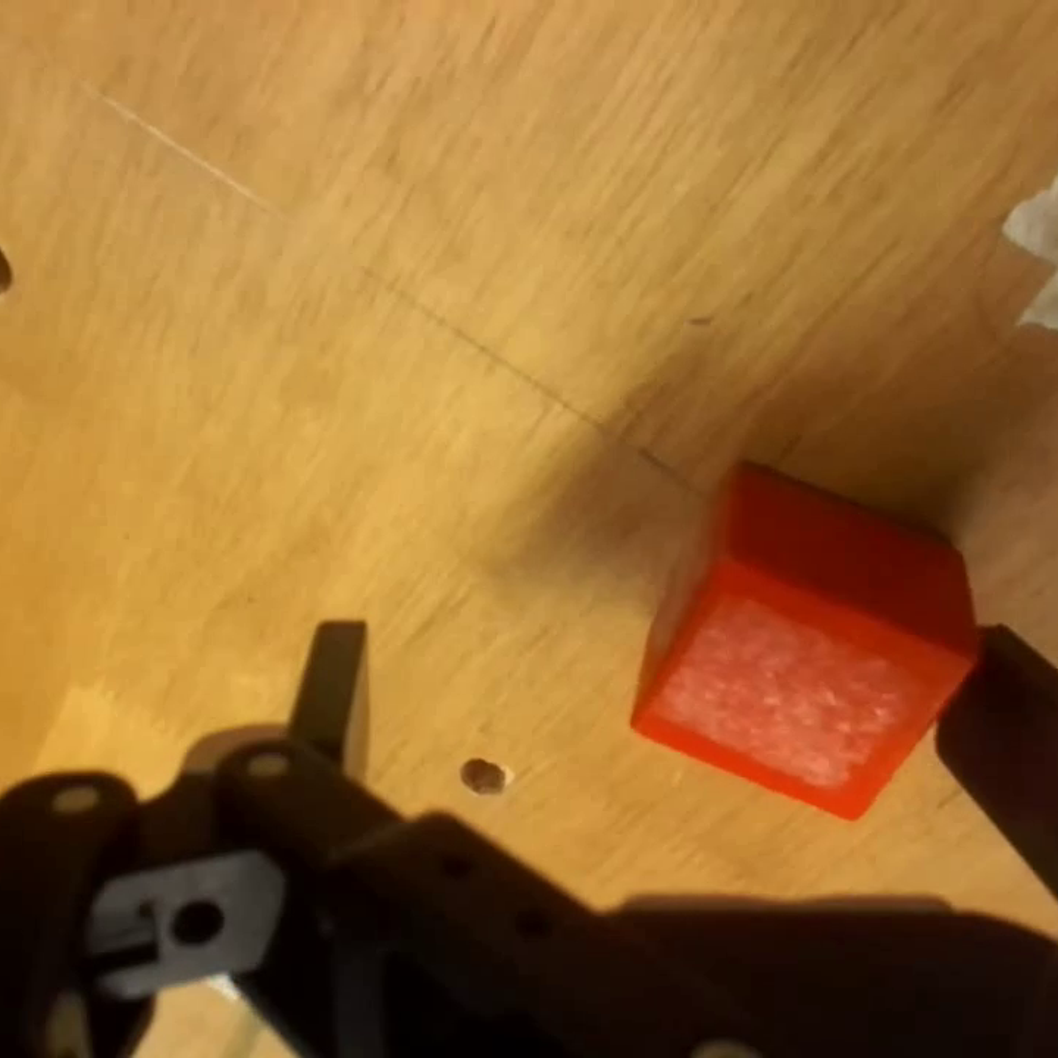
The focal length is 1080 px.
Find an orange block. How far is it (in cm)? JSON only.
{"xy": [814, 637], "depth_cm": 14.7}
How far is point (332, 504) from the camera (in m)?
0.196
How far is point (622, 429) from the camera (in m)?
0.172
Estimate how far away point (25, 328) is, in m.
0.195
